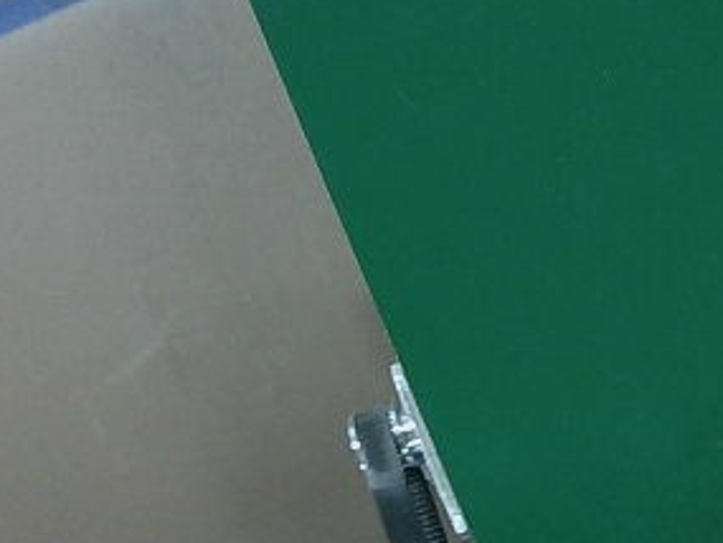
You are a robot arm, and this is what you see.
Of point column 158, row 285 and point column 391, row 265, the camera is closer to point column 391, row 265.
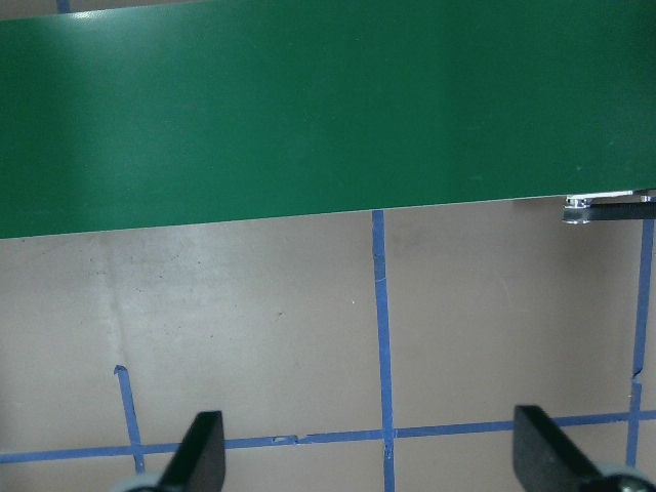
Of point column 179, row 109 and point column 243, row 340, the camera is closer to point column 179, row 109.
